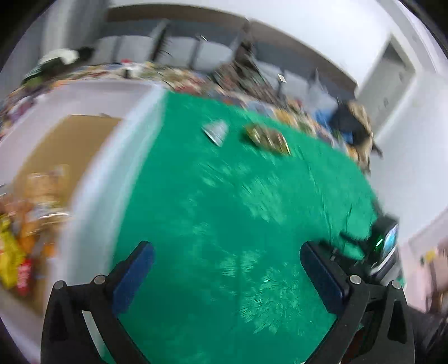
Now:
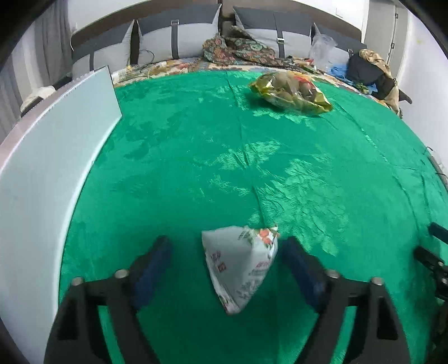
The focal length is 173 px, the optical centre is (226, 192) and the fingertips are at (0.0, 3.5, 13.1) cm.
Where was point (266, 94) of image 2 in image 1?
[252, 136]
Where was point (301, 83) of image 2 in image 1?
[274, 135]
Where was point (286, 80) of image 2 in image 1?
[266, 131]
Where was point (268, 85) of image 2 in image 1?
[254, 131]
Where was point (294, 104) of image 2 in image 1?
[267, 147]
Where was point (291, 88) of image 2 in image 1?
[267, 137]
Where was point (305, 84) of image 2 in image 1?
[277, 135]
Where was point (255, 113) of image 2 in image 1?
[243, 146]
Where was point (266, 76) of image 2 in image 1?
[256, 126]
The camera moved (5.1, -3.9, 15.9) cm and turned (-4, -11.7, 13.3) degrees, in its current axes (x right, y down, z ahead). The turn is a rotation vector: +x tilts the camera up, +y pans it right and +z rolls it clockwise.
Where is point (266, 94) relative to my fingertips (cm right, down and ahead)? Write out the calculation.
Match in image 1: (252, 136)
Lens distortion: too large to triangulate
Depth ≈ 20.3 cm
Right of the camera ≈ 5.5 cm
Down from the camera ≈ -13.4 cm
Offset = (right, down, depth) - fingertips = (5.5, -13.4, 20.3) - (0.0, 3.5, 13.1) = (5.5, -16.9, 7.2) cm
Would the fingertips close on that exact spot? no
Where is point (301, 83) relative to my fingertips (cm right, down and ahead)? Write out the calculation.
Match in image 1: (274, 135)
Lens distortion: too large to triangulate
Depth ≈ 20.2 cm
Right of the camera ≈ 11.3 cm
Down from the camera ≈ -16.3 cm
Offset = (right, down, depth) - fingertips = (11.3, -16.3, 20.2) - (0.0, 3.5, 13.1) = (11.3, -19.8, 7.1) cm
Would the fingertips close on that exact spot? no
